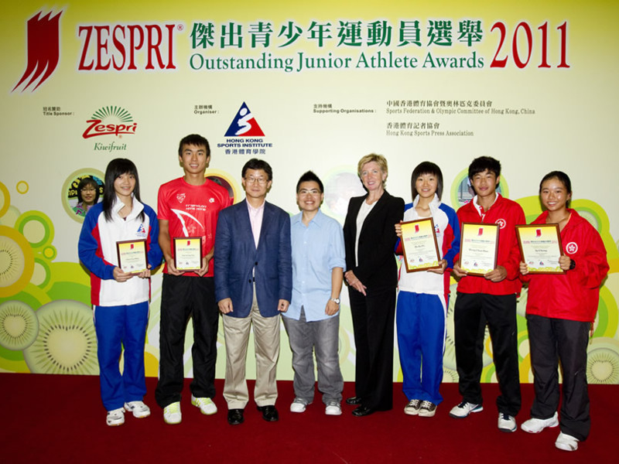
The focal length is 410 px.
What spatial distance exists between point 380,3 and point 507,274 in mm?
2686

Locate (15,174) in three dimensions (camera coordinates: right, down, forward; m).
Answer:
(-2.90, -0.57, 4.02)

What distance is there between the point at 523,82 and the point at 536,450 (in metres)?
3.07

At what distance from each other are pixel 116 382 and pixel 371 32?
366 cm

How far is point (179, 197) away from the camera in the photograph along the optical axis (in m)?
3.12

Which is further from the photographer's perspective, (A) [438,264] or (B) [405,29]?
(B) [405,29]

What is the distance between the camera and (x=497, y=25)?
148 inches

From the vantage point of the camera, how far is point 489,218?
2.99 m

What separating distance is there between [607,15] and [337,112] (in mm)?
2615

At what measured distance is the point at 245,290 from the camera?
2.91 meters

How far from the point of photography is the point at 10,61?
13.1 ft

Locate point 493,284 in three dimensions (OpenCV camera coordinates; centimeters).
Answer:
(132, 38, 294)

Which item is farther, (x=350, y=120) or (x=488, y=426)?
(x=350, y=120)

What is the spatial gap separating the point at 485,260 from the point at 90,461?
2.86 meters

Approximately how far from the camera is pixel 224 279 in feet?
9.49

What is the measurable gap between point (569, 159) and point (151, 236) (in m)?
3.74

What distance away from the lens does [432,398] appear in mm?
3097

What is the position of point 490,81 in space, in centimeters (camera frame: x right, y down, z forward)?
(168, -140, 378)

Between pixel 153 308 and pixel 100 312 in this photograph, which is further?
pixel 153 308

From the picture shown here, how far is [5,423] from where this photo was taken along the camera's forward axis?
295 cm

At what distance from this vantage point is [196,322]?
310 centimetres
